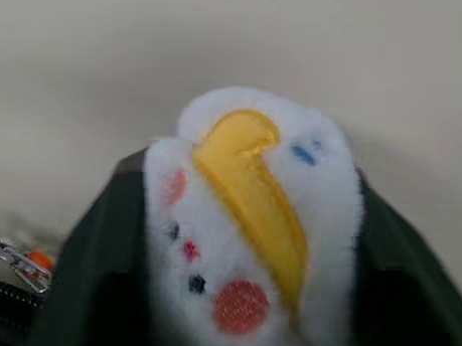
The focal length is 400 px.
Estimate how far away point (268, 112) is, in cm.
7.7
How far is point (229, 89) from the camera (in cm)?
8.7
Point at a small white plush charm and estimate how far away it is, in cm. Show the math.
Location: (248, 215)
Opposite edges: (146, 225), (359, 225)
Size in the image = 359 - 146 = 213 px
Physical size ~ 3.6 cm
Distance = focal length * physical size / size in the image = 400 * 3.6 / 213 = 6.8 cm
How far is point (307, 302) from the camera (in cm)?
6.2
